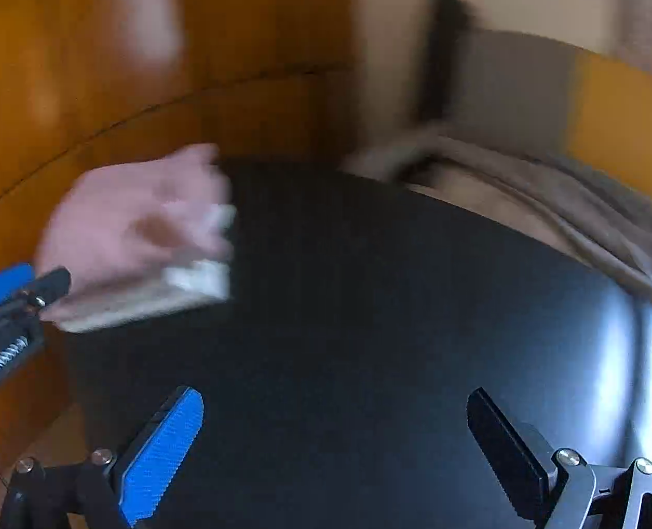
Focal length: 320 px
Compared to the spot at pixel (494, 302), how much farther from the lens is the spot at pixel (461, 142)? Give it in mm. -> 511
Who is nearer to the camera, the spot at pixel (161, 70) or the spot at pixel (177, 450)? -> spot at pixel (177, 450)
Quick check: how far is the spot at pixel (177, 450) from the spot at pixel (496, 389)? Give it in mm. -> 283
